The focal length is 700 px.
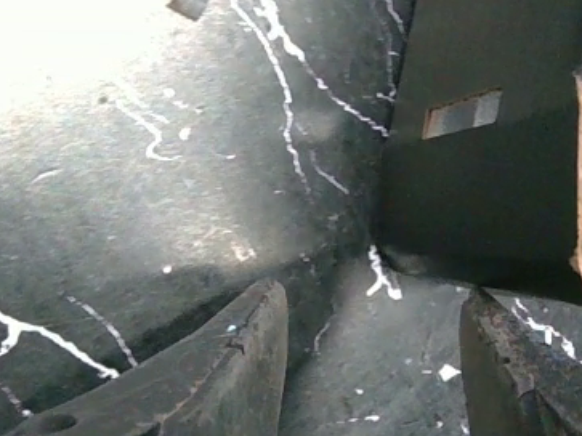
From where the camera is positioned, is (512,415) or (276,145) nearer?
(512,415)

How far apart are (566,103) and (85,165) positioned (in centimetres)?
9.5

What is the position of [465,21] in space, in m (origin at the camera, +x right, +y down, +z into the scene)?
(0.037, -0.042, 0.144)

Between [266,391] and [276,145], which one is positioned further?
[276,145]

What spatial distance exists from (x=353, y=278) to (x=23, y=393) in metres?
0.077

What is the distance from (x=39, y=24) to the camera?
14.3 cm

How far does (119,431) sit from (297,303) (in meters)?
0.093

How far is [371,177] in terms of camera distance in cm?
17.4

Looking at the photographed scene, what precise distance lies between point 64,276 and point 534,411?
100 mm

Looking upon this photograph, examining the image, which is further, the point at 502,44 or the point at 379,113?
the point at 379,113

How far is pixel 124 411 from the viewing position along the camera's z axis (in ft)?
0.277

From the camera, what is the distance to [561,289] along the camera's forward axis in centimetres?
12.2

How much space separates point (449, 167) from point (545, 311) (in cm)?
8.2

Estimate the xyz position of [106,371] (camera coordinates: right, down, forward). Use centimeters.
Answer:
(-3.8, 3.2, 15.0)

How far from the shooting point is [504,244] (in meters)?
0.128

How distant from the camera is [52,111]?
0.474 ft

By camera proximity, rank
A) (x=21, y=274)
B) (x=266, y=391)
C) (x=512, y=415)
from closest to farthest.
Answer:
1. (x=512, y=415)
2. (x=266, y=391)
3. (x=21, y=274)

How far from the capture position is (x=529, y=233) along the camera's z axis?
0.121m

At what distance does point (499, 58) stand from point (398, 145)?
4.1 cm

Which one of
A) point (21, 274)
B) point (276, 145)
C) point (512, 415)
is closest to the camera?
point (512, 415)

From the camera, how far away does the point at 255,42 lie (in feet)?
0.528

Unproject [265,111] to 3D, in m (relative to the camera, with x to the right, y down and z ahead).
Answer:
(-0.005, -0.025, 0.162)

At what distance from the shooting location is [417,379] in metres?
0.182
